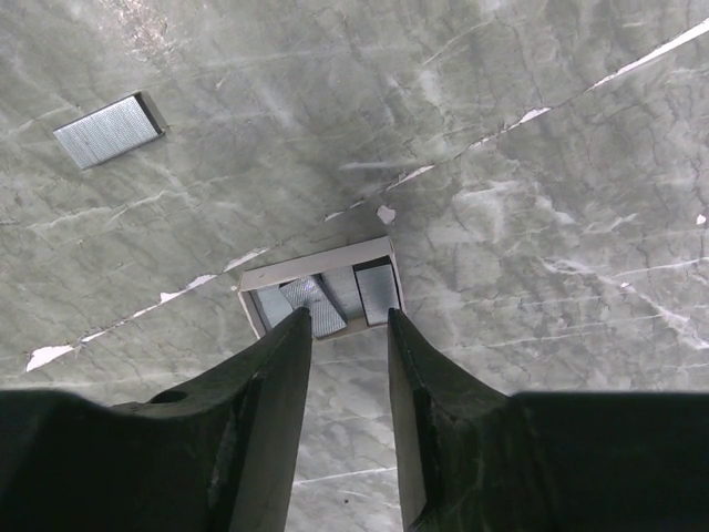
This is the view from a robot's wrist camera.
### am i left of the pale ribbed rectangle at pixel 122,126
nope

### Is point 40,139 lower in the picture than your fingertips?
nope

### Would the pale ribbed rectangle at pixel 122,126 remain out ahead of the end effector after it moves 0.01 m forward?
yep

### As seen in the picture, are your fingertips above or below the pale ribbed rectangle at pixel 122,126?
below

